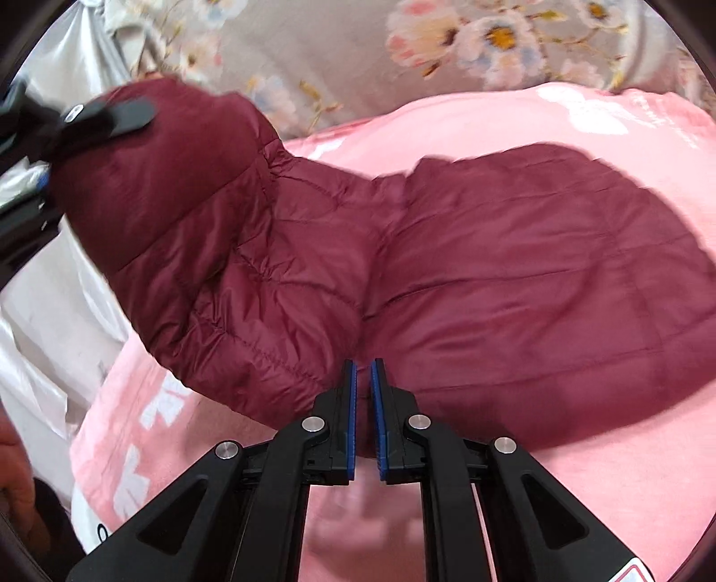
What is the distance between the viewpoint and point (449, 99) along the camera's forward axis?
47.3cm

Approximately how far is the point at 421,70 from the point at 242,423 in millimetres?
704

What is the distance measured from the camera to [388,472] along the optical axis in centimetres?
6.4

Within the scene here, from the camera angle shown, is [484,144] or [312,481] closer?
[312,481]

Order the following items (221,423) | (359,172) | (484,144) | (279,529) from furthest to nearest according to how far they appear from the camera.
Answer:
(359,172), (484,144), (221,423), (279,529)

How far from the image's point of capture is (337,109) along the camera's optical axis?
0.579 metres

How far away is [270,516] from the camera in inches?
1.67

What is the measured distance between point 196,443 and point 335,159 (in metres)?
0.546

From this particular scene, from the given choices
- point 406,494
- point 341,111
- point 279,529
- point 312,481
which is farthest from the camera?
point 341,111

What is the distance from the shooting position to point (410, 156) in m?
0.399

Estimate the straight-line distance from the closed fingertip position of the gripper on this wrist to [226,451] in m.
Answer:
0.078

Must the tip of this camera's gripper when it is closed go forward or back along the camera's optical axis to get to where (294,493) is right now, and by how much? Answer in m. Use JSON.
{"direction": "back", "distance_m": 0.079}

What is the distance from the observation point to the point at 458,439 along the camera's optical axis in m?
0.070

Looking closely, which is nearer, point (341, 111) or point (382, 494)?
point (382, 494)

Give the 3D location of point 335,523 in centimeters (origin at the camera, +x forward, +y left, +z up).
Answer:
(11.1, 1.3, -11.8)

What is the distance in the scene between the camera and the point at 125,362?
0.355 m

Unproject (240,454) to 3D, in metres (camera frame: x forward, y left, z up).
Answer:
(0.062, 0.032, -0.042)

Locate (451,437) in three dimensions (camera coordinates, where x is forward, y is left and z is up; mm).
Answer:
(68, -26, -39)

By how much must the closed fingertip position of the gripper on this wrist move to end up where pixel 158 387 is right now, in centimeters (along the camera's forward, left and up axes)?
(12.7, 24.4, -7.0)

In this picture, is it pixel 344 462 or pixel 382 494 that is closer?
pixel 344 462

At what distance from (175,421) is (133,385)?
17.3 cm

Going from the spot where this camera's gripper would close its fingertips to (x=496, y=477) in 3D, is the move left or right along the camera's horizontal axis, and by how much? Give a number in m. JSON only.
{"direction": "right", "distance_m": 0.035}

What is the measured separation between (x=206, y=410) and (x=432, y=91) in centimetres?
72.8

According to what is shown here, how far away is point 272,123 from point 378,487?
81.0 cm

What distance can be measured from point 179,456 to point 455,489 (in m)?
0.242

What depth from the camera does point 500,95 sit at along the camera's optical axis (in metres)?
0.428

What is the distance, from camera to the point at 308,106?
22.58 inches
